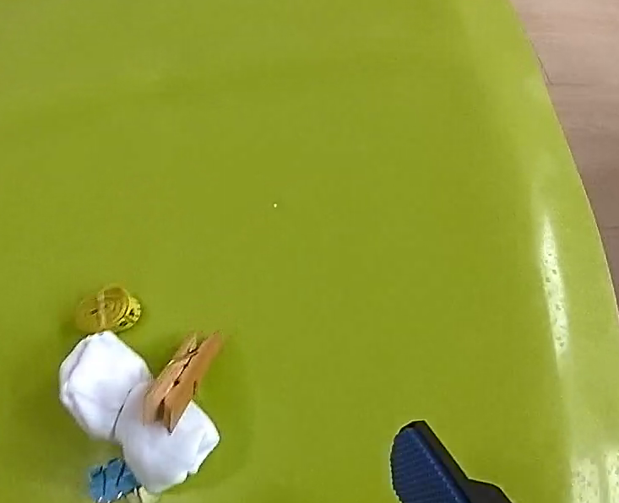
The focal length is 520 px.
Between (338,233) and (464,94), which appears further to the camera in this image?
(464,94)

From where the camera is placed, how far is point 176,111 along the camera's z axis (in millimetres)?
293

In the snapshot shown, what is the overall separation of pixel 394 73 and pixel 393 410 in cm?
18.8

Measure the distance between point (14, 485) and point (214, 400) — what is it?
0.359 feet

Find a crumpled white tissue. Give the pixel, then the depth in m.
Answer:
(130, 413), 0.179 m

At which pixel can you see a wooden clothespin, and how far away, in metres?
(181, 387), 0.181 metres

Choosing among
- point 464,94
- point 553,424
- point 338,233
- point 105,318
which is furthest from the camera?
point 464,94

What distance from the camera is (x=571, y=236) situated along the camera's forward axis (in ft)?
0.804

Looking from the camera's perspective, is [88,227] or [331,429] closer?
[331,429]

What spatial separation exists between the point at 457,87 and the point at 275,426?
0.210m

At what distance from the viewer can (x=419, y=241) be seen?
0.244 metres

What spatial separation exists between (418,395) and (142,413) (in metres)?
0.114

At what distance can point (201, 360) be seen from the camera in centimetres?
20.4

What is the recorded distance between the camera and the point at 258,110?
0.287m

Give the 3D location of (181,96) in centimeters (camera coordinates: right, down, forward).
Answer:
(-7.4, -9.5, 29.8)

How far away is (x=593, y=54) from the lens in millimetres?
797

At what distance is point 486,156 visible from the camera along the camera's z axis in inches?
10.37

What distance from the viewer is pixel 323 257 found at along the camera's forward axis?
0.802ft

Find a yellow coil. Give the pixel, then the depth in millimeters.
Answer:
(108, 309), 226 millimeters

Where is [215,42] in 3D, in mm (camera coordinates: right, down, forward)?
(-55, -137, 317)

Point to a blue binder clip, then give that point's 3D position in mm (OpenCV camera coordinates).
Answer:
(114, 482), at (-79, 99, 194)
